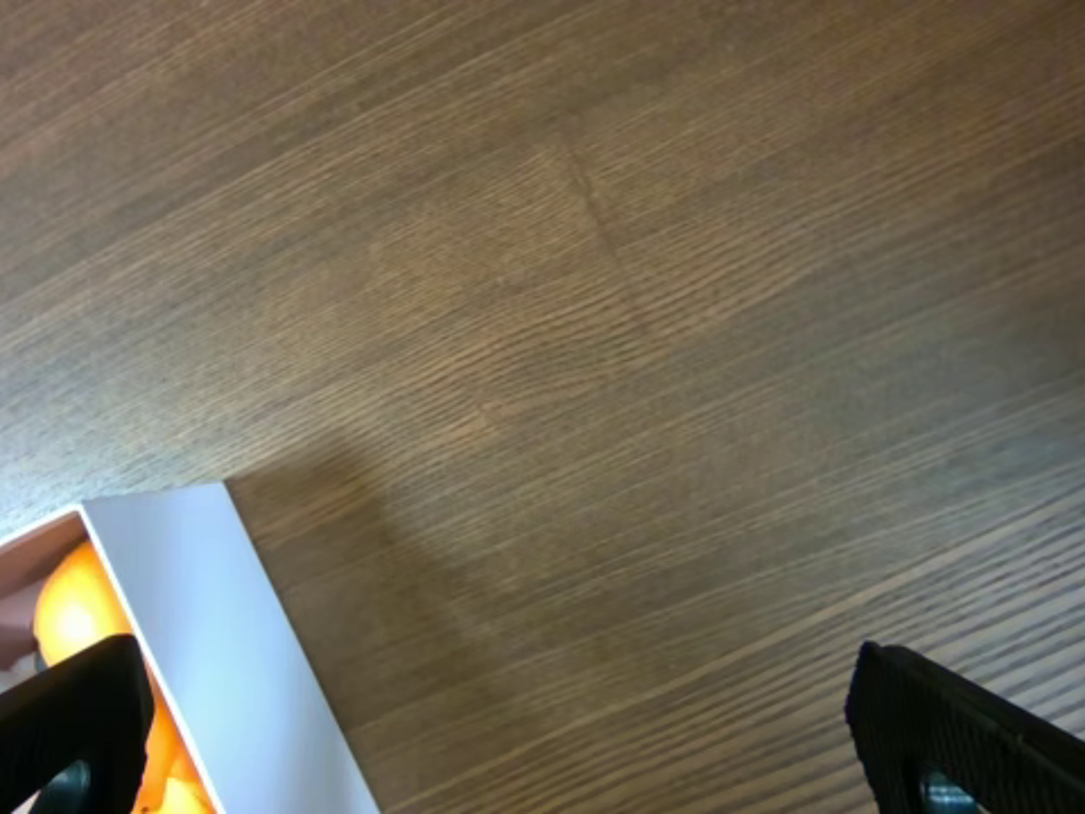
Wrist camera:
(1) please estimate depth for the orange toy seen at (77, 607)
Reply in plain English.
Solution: The camera is 10.0 in from the orange toy seen at (77, 607).
